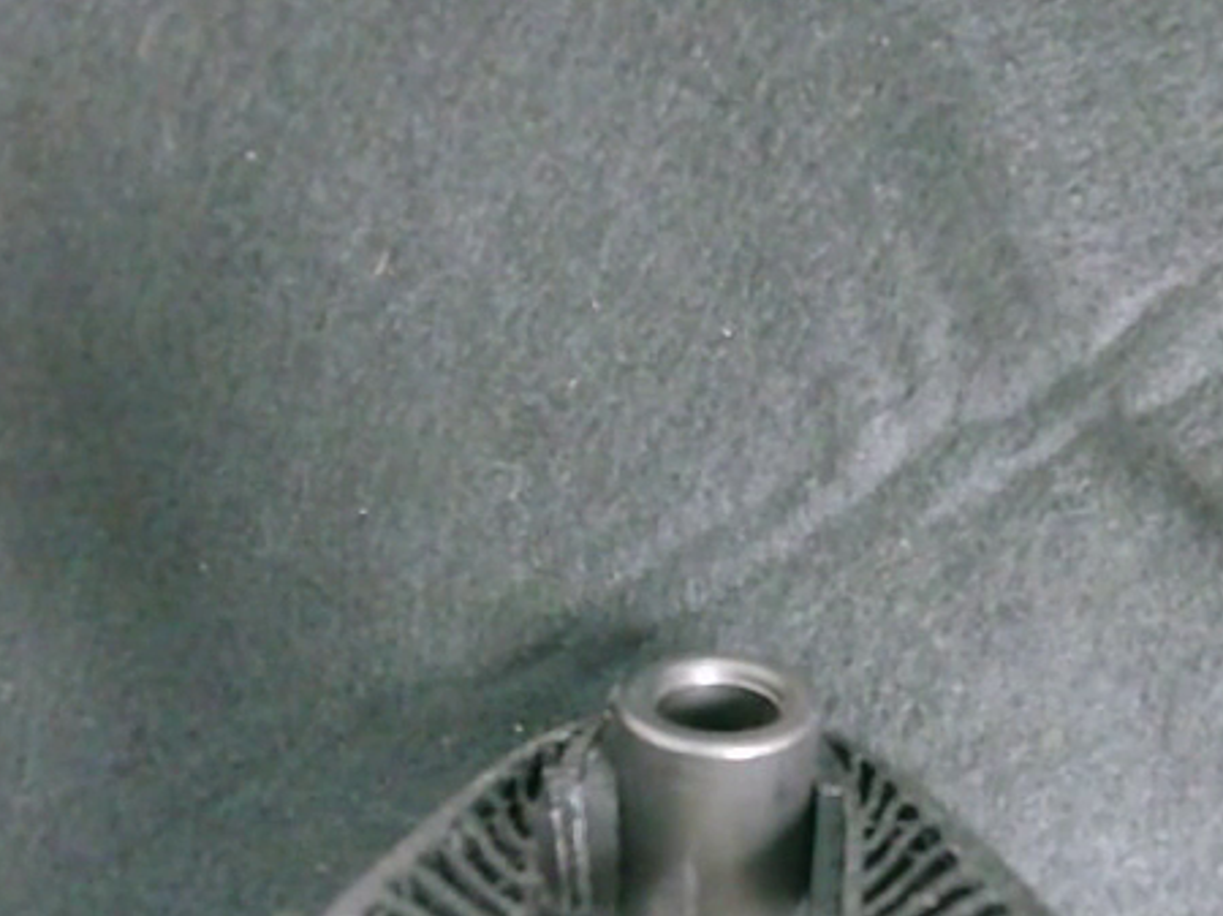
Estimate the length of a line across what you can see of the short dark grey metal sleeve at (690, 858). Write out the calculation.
Actual size ~ 1.8 cm
Opposite edges: (621, 863), (811, 850)
Size in the image = sqrt((811 - 621)**2 + (863 - 850)**2) = 190 px
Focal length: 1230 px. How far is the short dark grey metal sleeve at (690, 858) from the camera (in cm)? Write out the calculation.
Depth = focal length * actual size / size in the image = 1230 * 1.8 / 190 = 11.7 cm
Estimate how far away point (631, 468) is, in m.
0.14
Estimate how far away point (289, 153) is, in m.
0.14
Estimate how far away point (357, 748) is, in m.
0.14
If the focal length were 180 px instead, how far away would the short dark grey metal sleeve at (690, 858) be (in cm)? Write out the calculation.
Depth = focal length * actual size / size in the image = 180 * 1.8 / 190 = 1.7 cm
